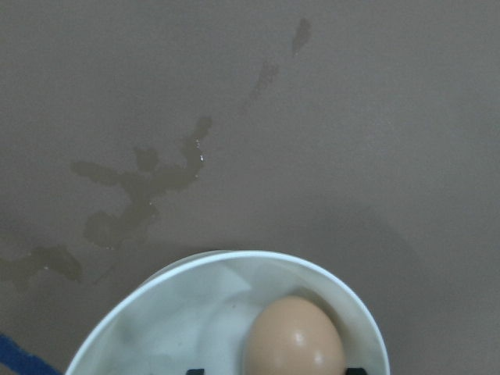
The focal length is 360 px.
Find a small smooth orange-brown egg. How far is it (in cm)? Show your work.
Pixel: (294, 340)
Edges: (249, 335), (338, 335)
Size in pixels = 338 - 249 = 89 px
True size ≈ 3.7 cm
Distance = focal length · true size / size in pixels = 360 · 3.7 / 89 = 15.0 cm
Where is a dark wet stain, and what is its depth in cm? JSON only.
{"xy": [155, 177], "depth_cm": 15.5}
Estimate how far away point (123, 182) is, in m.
0.15
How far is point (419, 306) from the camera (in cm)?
20.0
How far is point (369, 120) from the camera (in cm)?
18.0
